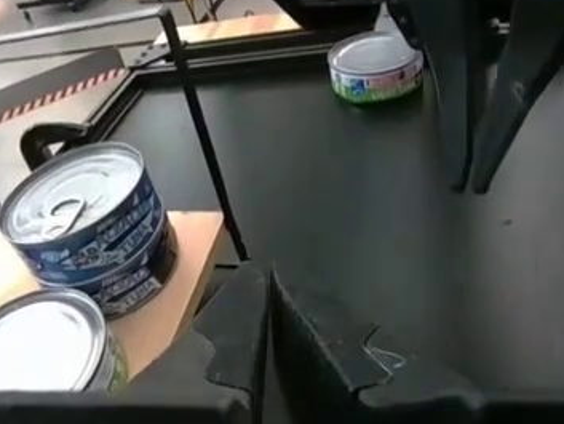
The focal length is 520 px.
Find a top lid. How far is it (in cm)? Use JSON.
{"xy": [82, 184], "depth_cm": 28.6}
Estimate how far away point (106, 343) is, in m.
0.24
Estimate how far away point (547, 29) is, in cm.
17.6
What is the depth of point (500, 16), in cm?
19.7
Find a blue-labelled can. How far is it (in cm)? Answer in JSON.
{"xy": [82, 216], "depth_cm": 26.2}
